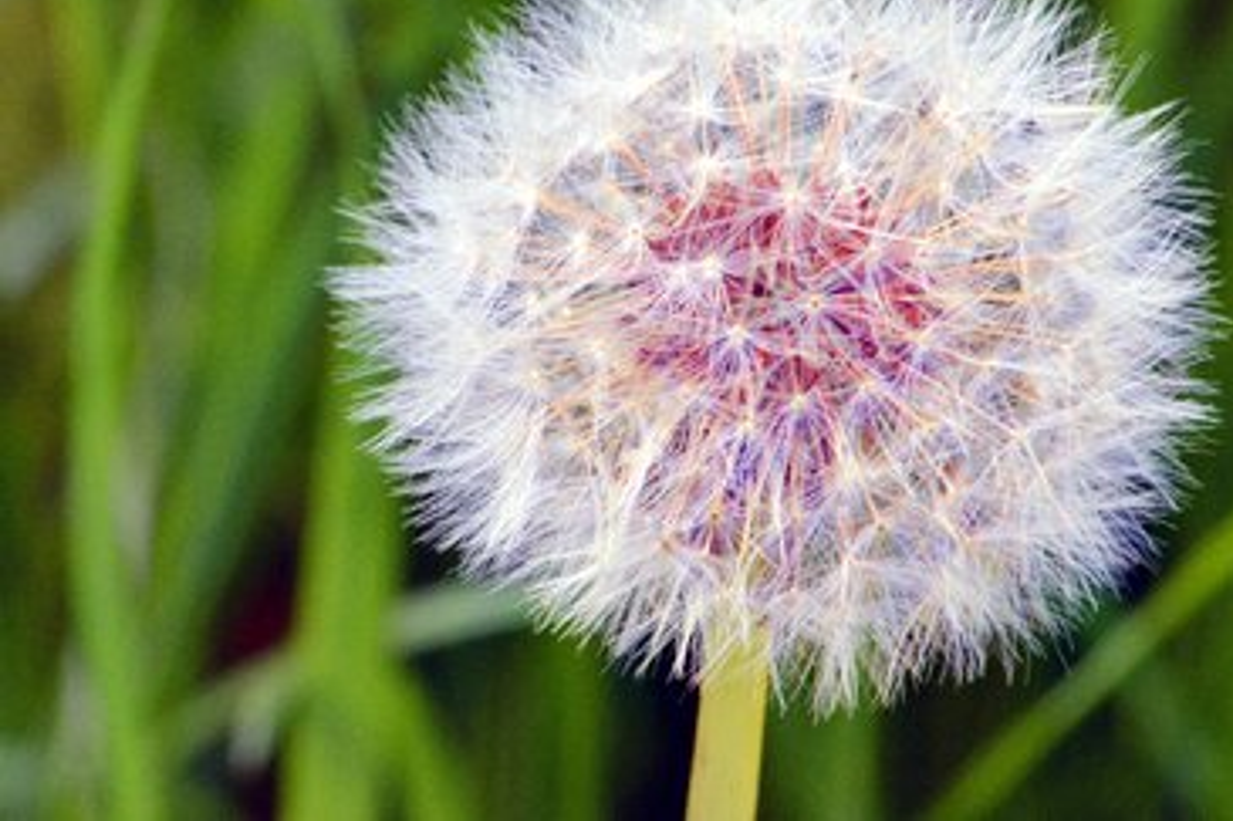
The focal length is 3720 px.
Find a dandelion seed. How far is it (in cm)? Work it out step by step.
Position in the image: (785, 309)
Edges: (366, 234), (1190, 383)
Apparent size = √((1190 − 366)² + (383 − 234)²) = 837 px
Real size ≈ 4.3 cm
Depth = focal length × real size / apparent size = 3720 × 4.3 / 837 = 19.1 cm
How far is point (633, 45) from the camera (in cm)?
20.1
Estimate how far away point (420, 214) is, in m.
0.206
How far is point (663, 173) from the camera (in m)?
0.192
